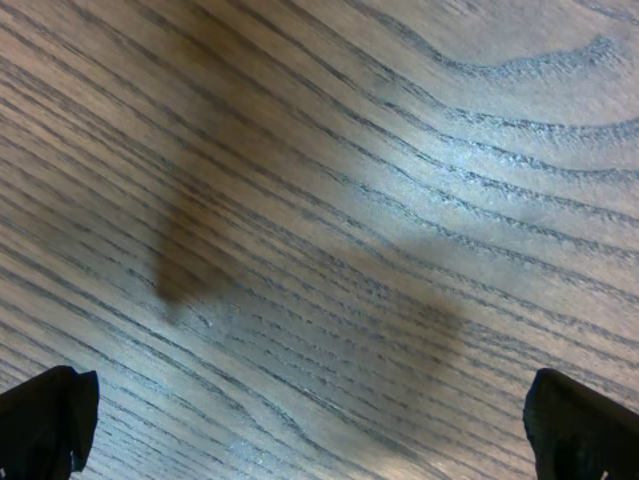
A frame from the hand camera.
The point at (348, 200) is how far from the camera? No need to be exact. Use a full sentence.
From where the picture was taken, the point at (348, 200) is about 5 in away.
Give me the depth of the point at (551, 282). No need to be exact. Use a full sentence.
The estimated depth of the point at (551, 282) from the camera is 5 in.
If you stretched a string from the point at (348, 200) straight to the point at (268, 172), how long would it be? No need to be exact. Use a full sentence.
A string stretched from the point at (348, 200) to the point at (268, 172) would measure 1 in.
